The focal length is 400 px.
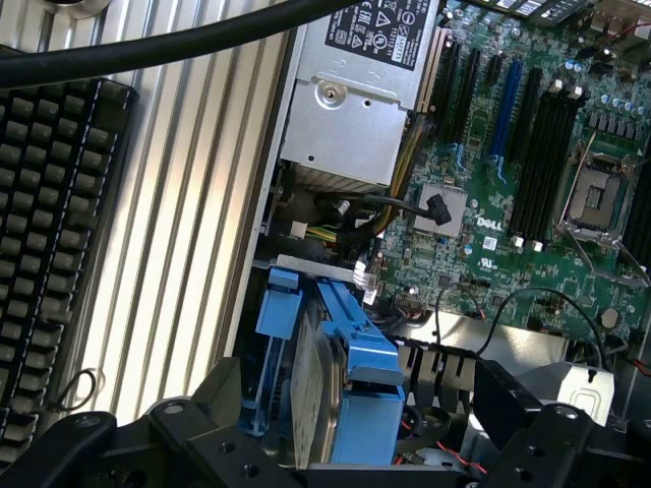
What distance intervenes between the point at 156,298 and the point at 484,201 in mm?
327

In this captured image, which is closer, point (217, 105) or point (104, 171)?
point (104, 171)

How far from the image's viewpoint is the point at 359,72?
0.704 ft

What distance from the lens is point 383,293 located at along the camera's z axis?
0.383 metres

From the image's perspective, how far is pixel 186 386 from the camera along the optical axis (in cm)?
38.4

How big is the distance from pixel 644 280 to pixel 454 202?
218mm

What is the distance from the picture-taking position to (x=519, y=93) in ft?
1.245

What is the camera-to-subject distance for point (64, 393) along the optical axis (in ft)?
1.210

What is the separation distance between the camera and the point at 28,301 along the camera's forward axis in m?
0.331

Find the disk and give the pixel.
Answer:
(322,392)

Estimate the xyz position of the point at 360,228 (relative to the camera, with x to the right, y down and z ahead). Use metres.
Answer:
(0.027, -0.015, 0.304)

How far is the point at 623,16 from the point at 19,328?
604 millimetres

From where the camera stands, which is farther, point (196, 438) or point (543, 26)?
point (543, 26)

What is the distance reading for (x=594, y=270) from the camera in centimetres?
38.4

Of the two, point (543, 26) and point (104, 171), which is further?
point (543, 26)

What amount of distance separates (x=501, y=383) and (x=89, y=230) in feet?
1.117

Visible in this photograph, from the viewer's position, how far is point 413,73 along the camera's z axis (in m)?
0.218

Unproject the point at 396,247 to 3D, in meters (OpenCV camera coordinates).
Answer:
(0.067, -0.001, 0.380)
